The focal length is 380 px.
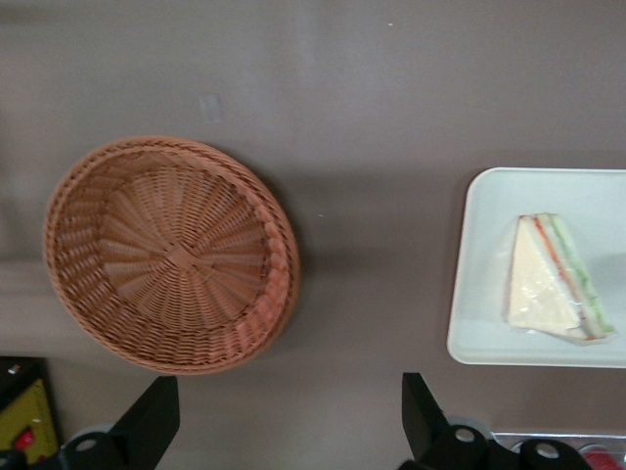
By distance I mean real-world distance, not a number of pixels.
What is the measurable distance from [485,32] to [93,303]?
1.833 ft

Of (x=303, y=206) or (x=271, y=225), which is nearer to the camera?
(x=271, y=225)

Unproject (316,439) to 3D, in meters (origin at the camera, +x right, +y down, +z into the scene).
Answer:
(0.001, 0.303, 0.577)

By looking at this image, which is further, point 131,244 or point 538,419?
point 538,419

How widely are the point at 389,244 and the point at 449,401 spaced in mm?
260

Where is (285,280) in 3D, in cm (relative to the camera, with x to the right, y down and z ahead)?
(-3.6, 4.6, 44.2)

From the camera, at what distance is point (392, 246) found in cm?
47.9

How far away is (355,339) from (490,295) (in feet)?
0.612

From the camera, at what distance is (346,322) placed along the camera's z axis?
51.4 centimetres

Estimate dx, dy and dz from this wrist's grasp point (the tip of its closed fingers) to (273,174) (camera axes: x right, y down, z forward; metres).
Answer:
(-0.039, -0.132, 0.293)

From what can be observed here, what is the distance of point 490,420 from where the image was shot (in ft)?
1.820

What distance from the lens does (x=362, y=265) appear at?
1.603 ft

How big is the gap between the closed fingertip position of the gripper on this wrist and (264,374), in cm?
41.1

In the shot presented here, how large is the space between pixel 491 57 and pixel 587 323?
30.2 centimetres

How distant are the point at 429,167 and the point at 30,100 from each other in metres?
0.474

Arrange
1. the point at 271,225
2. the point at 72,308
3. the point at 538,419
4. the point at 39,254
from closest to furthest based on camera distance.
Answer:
the point at 271,225, the point at 72,308, the point at 39,254, the point at 538,419

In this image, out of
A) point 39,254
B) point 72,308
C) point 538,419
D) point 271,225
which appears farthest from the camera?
point 538,419

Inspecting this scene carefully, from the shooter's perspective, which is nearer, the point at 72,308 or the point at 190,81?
the point at 190,81

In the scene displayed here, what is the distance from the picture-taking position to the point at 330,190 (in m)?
0.460

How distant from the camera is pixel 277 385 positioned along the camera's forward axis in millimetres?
549

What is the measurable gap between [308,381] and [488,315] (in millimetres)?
264

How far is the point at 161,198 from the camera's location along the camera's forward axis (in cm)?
46.2

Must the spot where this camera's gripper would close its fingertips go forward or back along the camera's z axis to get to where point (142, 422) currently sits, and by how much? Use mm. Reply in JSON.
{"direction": "back", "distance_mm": 48}

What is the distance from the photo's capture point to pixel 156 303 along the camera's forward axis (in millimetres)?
504

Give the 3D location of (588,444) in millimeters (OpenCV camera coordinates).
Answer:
(401, 299, 558)

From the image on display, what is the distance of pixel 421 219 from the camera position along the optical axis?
0.467 m

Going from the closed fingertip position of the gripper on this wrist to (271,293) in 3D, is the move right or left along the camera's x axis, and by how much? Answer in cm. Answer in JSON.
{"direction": "left", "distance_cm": 4.3}
